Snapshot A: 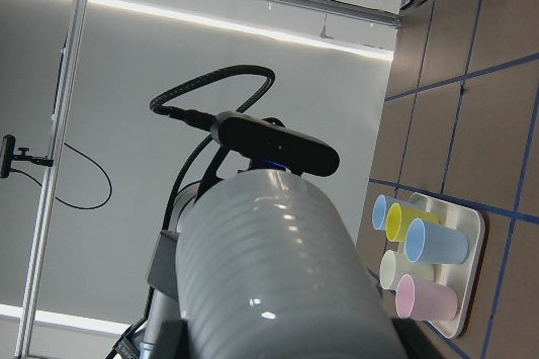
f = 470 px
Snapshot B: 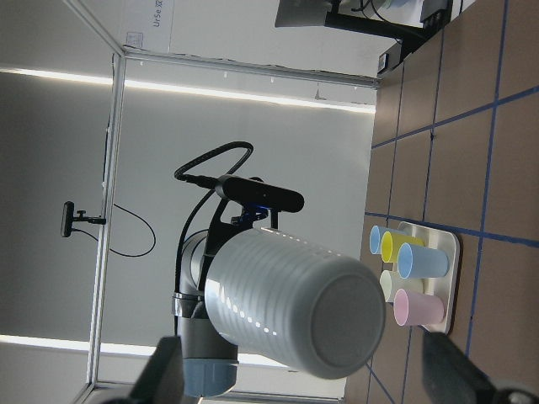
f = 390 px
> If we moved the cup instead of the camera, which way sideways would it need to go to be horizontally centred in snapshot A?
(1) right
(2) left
(2)
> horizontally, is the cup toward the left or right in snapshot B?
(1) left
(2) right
(2)
